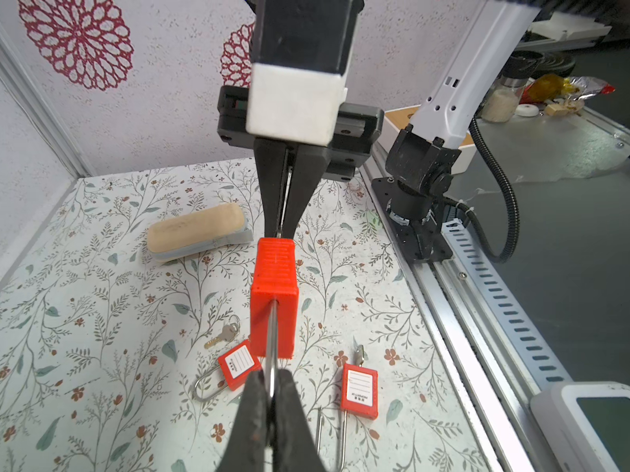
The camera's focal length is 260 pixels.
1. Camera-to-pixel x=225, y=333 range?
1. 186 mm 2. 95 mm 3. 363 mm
3. 363 mm
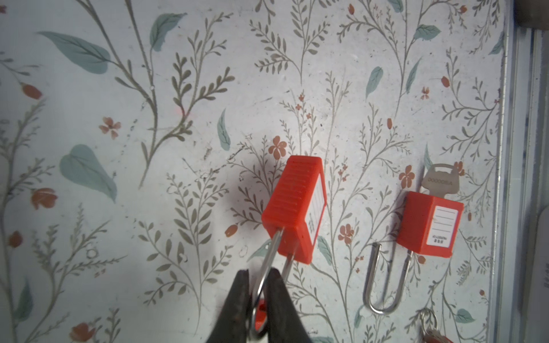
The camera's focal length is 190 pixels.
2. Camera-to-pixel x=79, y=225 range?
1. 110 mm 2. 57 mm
1. 110 mm
